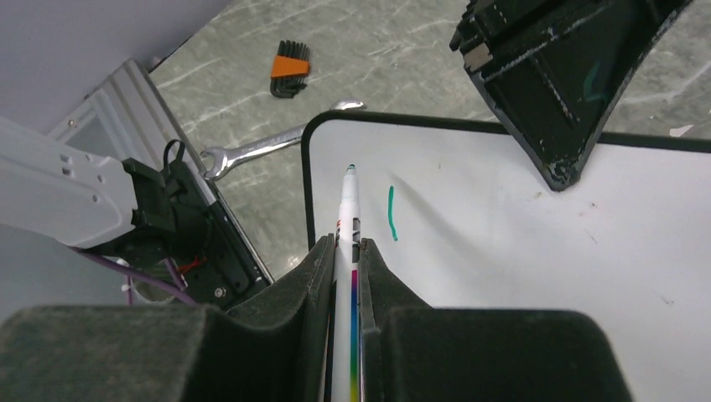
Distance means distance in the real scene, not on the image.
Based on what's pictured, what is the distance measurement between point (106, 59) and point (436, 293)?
0.57m

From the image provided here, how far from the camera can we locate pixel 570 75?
0.15 metres

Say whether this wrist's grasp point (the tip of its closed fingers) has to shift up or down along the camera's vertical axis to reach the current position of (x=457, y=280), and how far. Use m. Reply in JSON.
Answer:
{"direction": "down", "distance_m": 0.034}

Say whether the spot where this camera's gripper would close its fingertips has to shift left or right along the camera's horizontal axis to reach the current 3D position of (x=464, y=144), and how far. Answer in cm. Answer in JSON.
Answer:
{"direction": "right", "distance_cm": 6.1}

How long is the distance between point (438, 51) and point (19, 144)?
1.269 ft

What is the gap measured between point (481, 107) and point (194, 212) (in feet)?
1.13

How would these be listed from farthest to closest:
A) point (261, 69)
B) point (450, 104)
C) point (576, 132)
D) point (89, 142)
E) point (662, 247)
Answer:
point (89, 142) > point (261, 69) > point (450, 104) > point (662, 247) > point (576, 132)

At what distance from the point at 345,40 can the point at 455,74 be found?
0.15 metres

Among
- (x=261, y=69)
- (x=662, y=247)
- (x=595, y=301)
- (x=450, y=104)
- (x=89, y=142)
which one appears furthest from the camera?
(x=89, y=142)

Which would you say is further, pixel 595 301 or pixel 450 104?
pixel 450 104

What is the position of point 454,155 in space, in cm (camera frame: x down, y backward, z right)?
(-2.4, -20.0, 5.1)

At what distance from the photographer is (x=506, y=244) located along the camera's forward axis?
213 mm

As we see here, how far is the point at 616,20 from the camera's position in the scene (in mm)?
133

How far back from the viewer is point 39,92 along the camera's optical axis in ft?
1.63

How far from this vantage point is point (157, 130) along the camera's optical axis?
499 mm

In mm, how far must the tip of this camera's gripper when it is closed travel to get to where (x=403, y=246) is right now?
93

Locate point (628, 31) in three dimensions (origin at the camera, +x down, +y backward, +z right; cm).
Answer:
(-6.3, -13.5, 10.0)

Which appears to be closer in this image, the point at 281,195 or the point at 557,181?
the point at 557,181

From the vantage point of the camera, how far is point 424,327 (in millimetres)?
33

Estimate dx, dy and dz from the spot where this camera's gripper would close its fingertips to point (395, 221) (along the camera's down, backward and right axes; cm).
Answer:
(-0.5, -8.1, 2.7)

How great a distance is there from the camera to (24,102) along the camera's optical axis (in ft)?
1.63

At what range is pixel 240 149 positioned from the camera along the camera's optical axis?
45.7 centimetres

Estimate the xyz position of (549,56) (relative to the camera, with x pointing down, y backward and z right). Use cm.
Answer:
(-5.7, -14.3, 7.4)

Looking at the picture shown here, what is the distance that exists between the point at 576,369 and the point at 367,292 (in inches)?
2.45

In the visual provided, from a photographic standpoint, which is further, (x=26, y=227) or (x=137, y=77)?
(x=137, y=77)

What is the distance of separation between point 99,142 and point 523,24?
585mm

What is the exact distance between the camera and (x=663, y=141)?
168mm
